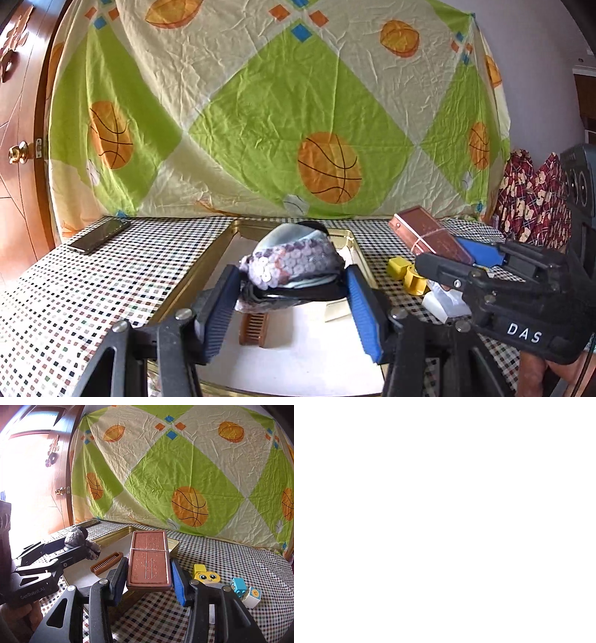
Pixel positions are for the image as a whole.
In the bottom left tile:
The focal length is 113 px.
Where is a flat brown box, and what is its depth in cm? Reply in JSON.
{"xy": [149, 560], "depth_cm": 11.1}
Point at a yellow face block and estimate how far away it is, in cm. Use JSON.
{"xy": [206, 575], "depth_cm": 20.9}
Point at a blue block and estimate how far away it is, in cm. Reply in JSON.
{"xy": [237, 586], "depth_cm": 16.3}
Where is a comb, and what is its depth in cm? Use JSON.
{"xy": [106, 563], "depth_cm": 25.6}
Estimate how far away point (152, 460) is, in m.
0.401
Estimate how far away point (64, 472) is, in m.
0.574
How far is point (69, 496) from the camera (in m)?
0.652
